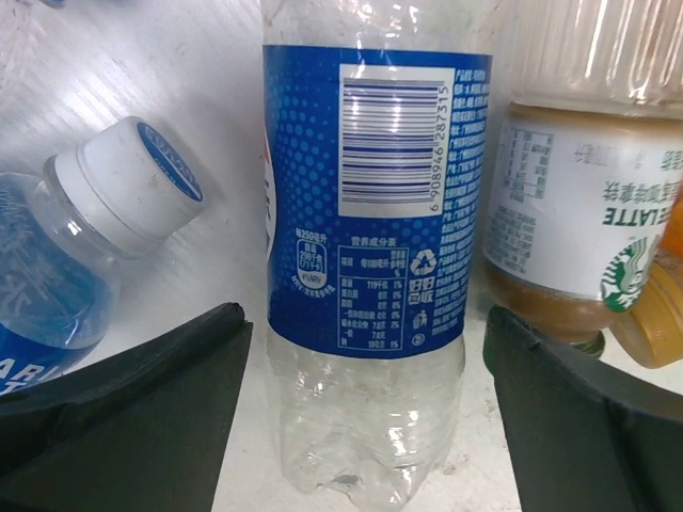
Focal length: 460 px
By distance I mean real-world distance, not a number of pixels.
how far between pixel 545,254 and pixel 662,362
~76 mm

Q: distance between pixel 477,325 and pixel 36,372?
~149 mm

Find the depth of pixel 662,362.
~154 mm

